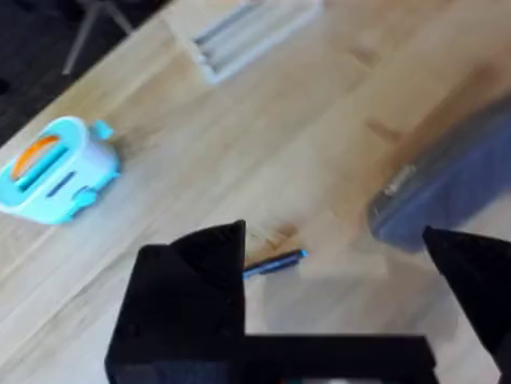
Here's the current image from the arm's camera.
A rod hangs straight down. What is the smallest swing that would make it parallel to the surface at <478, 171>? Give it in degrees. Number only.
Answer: 26
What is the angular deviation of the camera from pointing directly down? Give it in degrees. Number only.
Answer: 19
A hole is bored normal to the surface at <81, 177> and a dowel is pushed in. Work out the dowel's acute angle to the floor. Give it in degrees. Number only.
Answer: 12
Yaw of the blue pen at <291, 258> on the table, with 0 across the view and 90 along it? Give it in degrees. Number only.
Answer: 17
